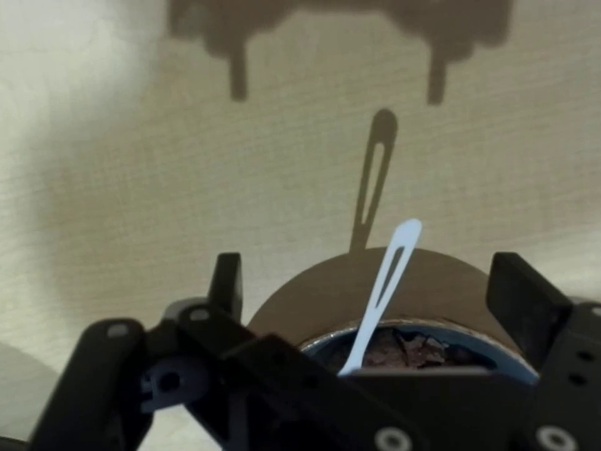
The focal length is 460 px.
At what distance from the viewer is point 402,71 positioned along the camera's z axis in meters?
0.228

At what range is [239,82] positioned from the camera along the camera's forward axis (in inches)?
8.95

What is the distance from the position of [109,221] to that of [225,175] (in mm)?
69

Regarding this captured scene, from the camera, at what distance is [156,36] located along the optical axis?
22.0 cm

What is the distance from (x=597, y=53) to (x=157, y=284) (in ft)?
0.833

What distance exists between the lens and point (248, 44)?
22.3 centimetres

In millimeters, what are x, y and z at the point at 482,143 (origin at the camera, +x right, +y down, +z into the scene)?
(93, -42, 239)

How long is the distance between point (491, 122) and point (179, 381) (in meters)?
0.198

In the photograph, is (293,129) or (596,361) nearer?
(596,361)

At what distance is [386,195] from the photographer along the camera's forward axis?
0.245 meters

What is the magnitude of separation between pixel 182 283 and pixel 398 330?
0.122 metres

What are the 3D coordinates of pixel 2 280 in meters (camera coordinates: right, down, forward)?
(-0.168, 0.031, 0.252)

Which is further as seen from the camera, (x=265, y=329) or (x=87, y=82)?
(x=265, y=329)

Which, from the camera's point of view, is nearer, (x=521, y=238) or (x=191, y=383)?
(x=191, y=383)

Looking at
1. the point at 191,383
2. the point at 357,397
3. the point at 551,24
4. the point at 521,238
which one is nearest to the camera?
the point at 357,397

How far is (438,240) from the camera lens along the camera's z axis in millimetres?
252

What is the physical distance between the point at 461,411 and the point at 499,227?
0.602 ft

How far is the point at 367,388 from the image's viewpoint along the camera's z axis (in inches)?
3.51

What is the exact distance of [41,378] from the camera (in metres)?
0.269

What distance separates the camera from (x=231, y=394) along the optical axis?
0.095 metres

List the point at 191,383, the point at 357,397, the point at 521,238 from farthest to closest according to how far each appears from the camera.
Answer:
1. the point at 521,238
2. the point at 191,383
3. the point at 357,397

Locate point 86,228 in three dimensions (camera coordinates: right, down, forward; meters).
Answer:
(-0.117, 0.002, 0.246)

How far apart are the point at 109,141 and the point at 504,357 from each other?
0.231 metres
